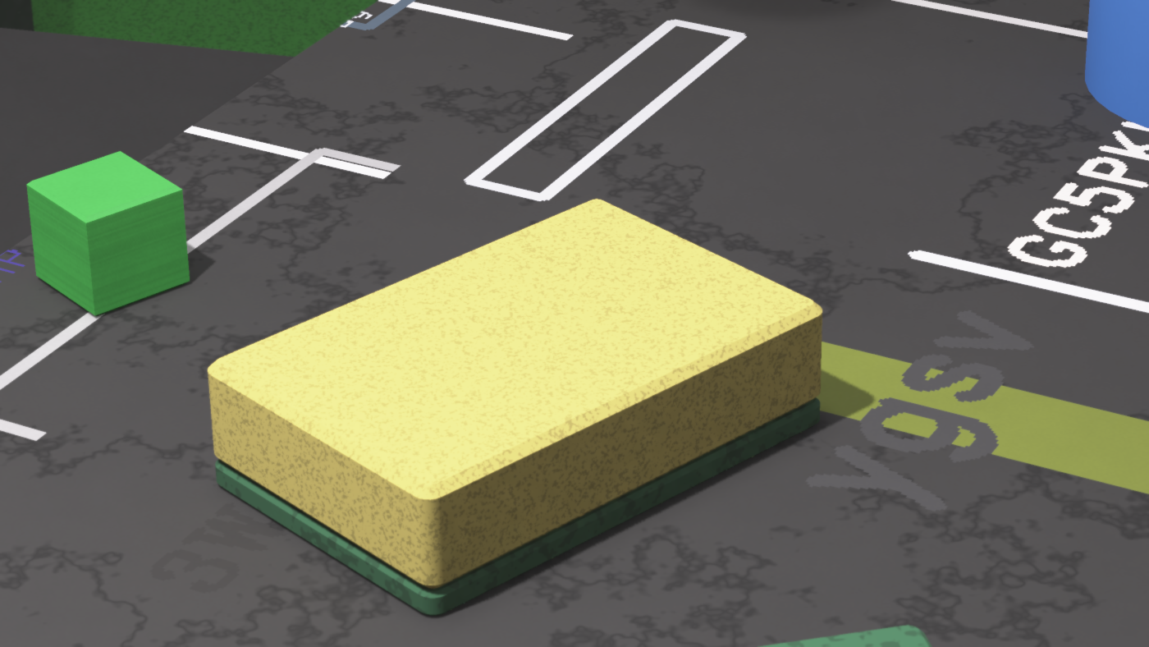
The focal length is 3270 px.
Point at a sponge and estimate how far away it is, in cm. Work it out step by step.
Location: (514, 401)
Edge pixels: (266, 513), (791, 290)
Size in the image = √((791 - 266)² + (513 - 290)²) = 570 px
Actual size ≈ 12.5 cm
Depth = focal length · actual size / size in the image = 3270 · 12.5 / 570 = 71.7 cm
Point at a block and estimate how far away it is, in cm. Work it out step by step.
Location: (108, 232)
Edge pixels: (35, 258), (183, 208)
Size in the image = √((183 - 35)² + (258 - 208)²) = 156 px
Actual size ≈ 3.9 cm
Depth = focal length · actual size / size in the image = 3270 · 3.9 / 156 = 81.8 cm
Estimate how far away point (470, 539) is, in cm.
65.9
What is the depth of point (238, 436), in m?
0.693
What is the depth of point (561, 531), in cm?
67.9
